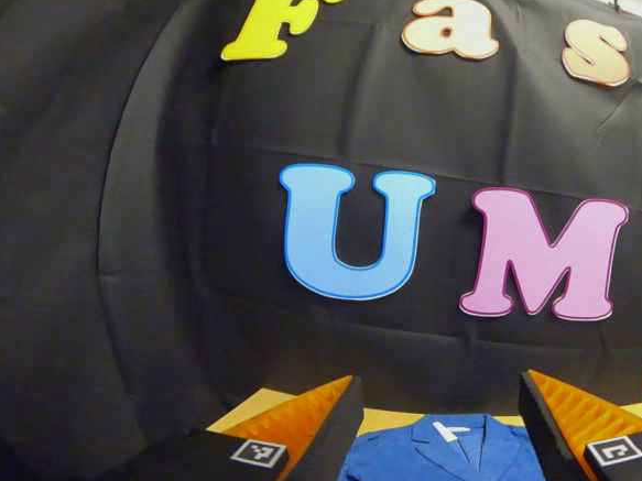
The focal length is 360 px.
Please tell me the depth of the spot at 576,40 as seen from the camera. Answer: The spot at 576,40 sits about 52 centimeters away.
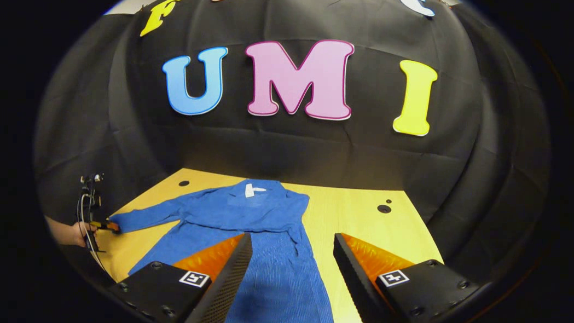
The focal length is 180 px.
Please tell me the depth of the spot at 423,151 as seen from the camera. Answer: The spot at 423,151 sits about 58 centimeters away.
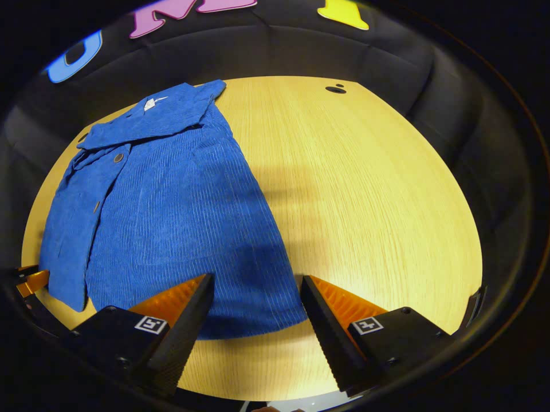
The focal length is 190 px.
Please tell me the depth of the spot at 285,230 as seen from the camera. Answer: The spot at 285,230 sits about 18 centimeters away.
